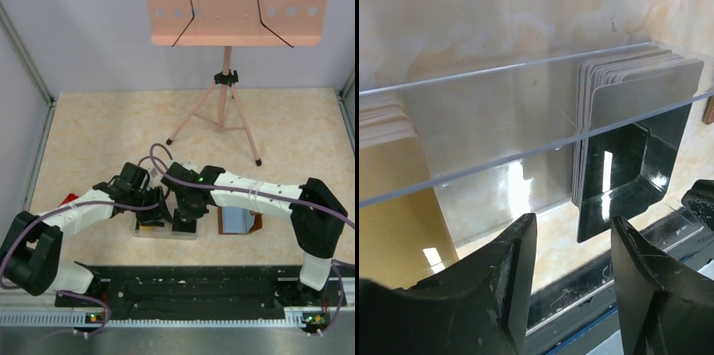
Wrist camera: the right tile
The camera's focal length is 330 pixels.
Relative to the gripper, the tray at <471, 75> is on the left.
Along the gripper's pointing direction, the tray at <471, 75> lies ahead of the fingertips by 3.5 cm.
